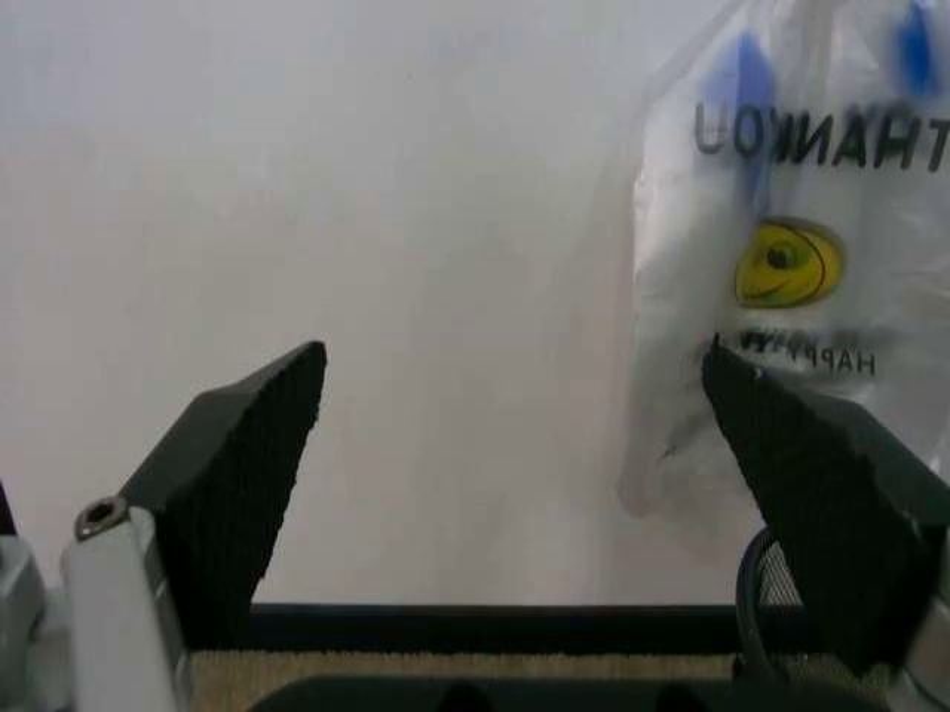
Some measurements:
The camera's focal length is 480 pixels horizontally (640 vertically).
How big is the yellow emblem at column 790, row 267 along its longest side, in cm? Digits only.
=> 9.2
